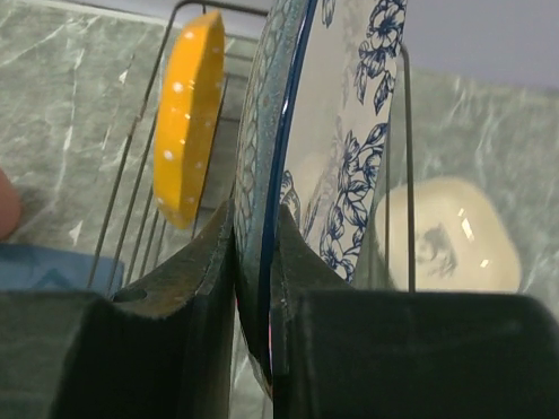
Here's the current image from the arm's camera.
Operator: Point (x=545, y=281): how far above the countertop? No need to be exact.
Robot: about 0 cm
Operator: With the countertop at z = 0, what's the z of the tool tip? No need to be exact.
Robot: about 32 cm
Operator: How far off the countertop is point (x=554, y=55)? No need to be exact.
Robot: about 7 cm
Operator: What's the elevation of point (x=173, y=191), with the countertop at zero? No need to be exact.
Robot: about 15 cm
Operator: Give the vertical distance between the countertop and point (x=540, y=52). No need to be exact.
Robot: about 6 cm
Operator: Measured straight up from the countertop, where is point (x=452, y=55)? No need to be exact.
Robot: about 3 cm
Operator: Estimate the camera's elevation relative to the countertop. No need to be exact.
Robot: about 46 cm
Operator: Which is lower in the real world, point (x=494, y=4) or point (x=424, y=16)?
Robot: point (x=424, y=16)
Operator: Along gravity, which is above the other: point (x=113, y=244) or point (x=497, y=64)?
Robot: point (x=497, y=64)
